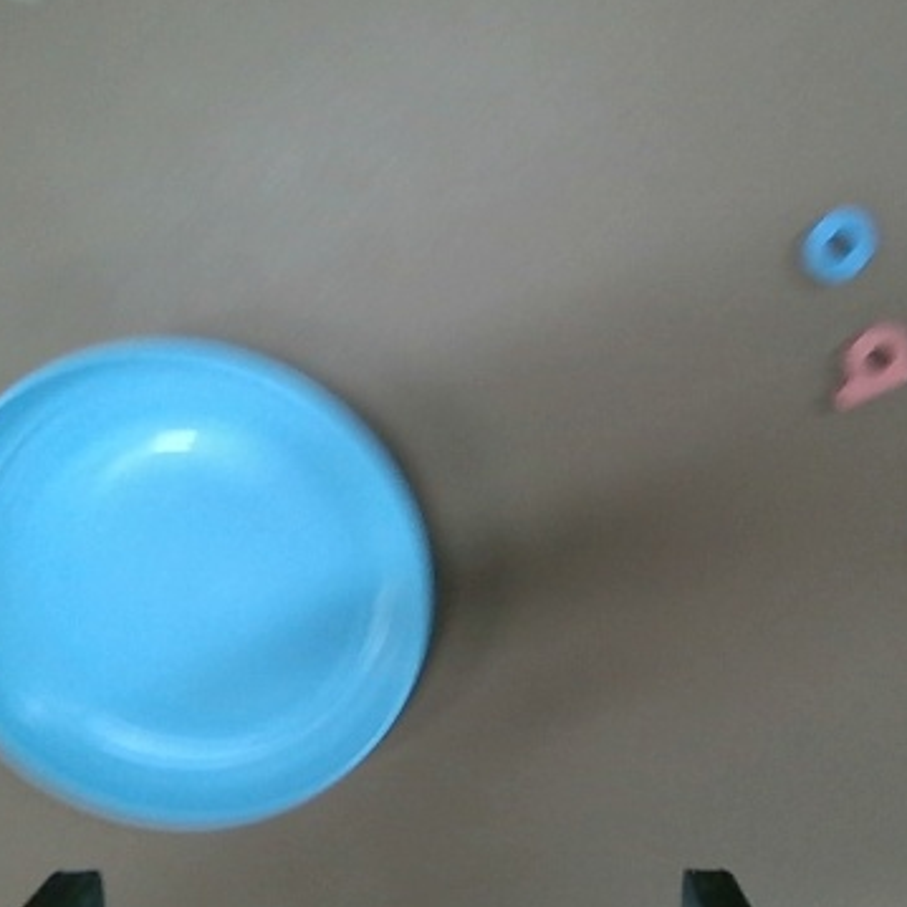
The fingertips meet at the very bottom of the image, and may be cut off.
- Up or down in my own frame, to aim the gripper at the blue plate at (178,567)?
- up
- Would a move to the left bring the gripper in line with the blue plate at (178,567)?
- yes
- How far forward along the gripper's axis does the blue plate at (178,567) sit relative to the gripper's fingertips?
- about 0.235 meters
